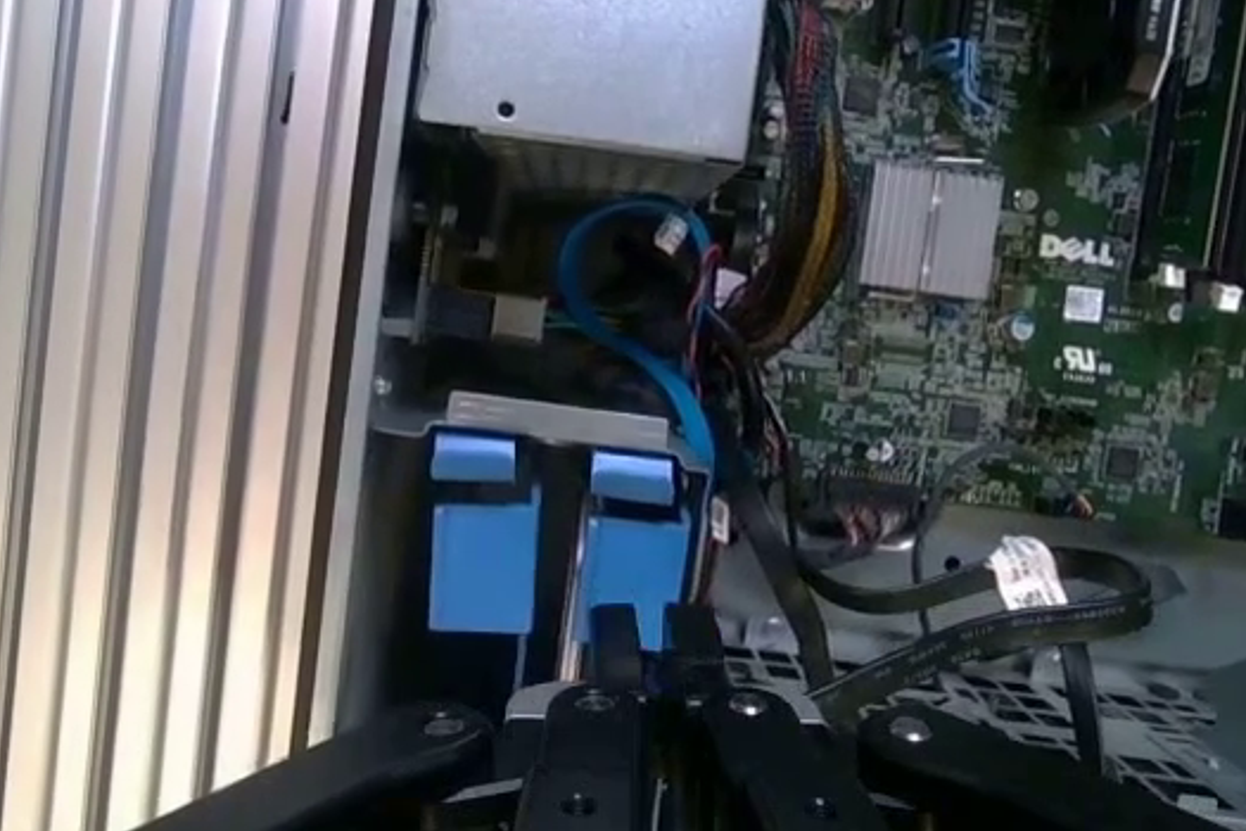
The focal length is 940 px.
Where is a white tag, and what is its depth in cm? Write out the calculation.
Location: (1024, 566)
Edges: (997, 583), (1056, 563)
Apparent size = √((1056 − 997)² + (583 − 563)²) = 62 px
Actual size ≈ 1.4 cm
Distance from the camera = focal length × actual size ÷ apparent size = 940 × 1.4 ÷ 62 = 21.2 cm
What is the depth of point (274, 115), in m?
0.339
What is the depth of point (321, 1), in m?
0.337
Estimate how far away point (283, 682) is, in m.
0.352
